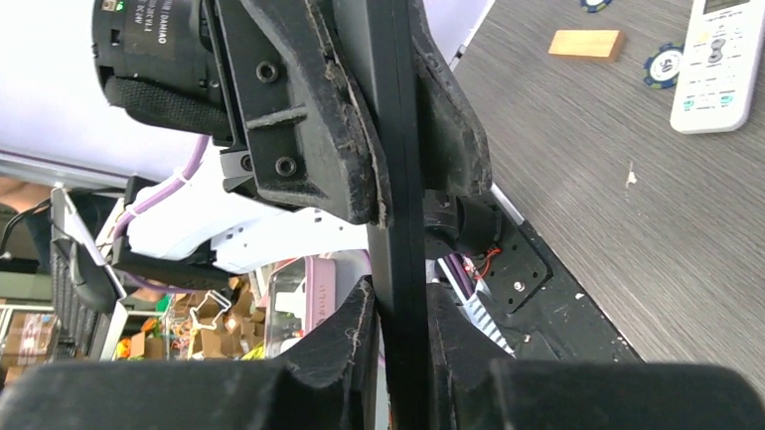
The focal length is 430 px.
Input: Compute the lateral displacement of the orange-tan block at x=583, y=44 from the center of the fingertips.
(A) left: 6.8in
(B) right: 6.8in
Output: B
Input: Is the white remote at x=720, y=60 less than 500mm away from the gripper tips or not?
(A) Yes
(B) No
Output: A
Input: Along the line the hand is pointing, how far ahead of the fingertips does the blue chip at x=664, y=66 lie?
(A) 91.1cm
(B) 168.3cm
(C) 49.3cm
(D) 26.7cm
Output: D
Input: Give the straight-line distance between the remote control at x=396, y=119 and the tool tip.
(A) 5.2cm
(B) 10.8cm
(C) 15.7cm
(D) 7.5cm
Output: D
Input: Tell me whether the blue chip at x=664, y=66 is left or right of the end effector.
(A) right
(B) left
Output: A
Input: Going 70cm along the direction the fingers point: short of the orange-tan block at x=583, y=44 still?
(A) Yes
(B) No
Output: B
